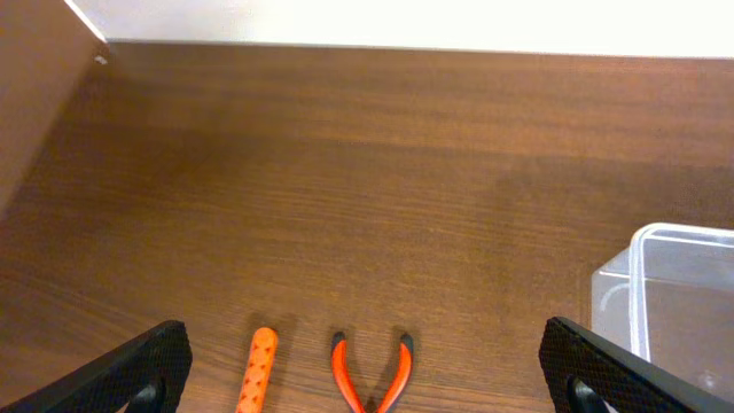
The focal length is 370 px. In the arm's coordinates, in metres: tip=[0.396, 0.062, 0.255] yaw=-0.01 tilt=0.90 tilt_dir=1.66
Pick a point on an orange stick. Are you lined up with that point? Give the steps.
Orange stick: pixel (264, 345)
Going straight down, the gripper lands at: (403, 367)
Error right in the picture ≈ -0.125 m
Error up in the picture ≈ 0.017 m
Picture right, in the arm's axes = (cos(yaw), sin(yaw)) = (cos(-0.01), sin(-0.01)) = (1.000, -0.010)
Picture up, in the arm's axes = (-sin(yaw), cos(yaw)) = (0.010, 1.000)
Move = error right × picture right + error up × picture up = -0.125 × (1.000, -0.010) + 0.017 × (0.010, 1.000) = (-0.125, 0.018) m
Goal = tip + move = (0.396, 0.062) + (-0.125, 0.018) = (0.271, 0.080) m
Distance to move = √((-0.125)² + 0.018²) = 0.126 m
Lined up (within 0.02 m)? 0.126 ≥ 0.02, so no
